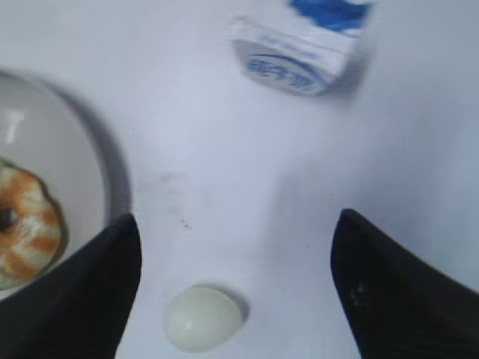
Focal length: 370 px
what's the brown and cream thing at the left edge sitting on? a white plate
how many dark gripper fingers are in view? There are two dark gripper fingers.
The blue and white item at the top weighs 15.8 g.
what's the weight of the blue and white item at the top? 15.8 g
What is the remaining forward travel for the fingers to reach the plate at x=78, y=168, in inches? Digits only. 7
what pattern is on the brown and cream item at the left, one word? stripes
